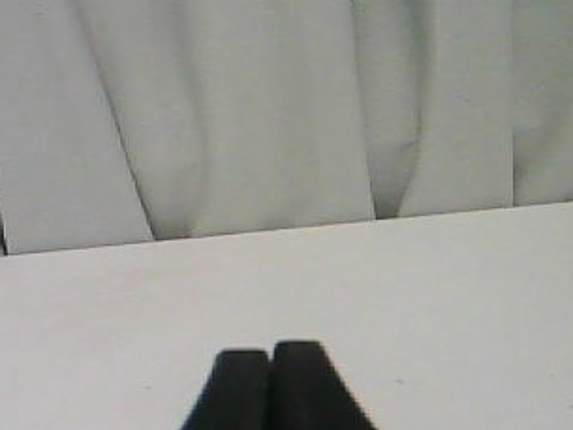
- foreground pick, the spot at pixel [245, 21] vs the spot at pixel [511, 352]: the spot at pixel [511, 352]
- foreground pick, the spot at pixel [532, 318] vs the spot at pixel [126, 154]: the spot at pixel [532, 318]
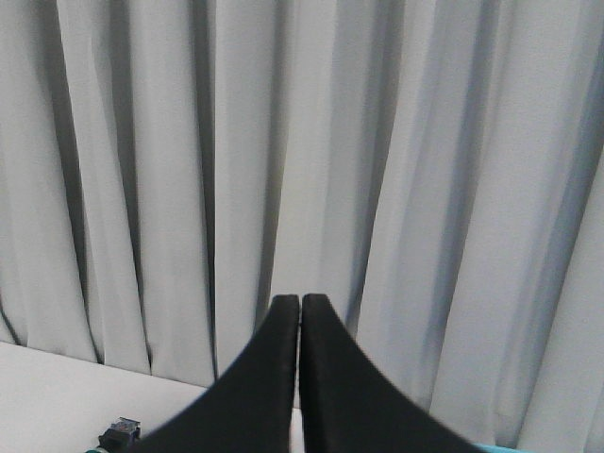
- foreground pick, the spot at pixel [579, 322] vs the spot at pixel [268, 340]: the spot at pixel [268, 340]
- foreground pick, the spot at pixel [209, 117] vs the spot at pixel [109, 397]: the spot at pixel [209, 117]
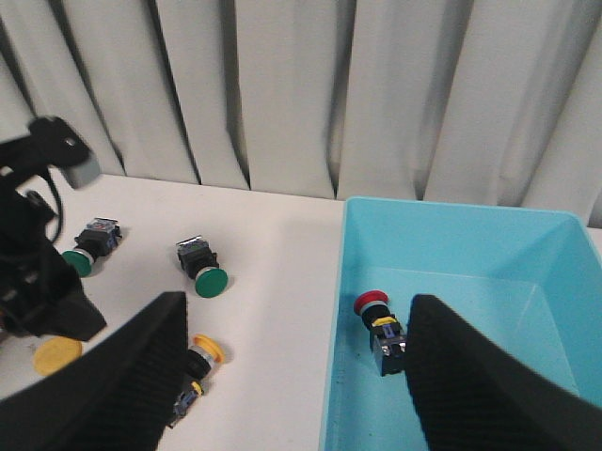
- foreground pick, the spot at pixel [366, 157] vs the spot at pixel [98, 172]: the spot at pixel [98, 172]
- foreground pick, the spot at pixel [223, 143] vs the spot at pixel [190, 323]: the spot at pixel [190, 323]
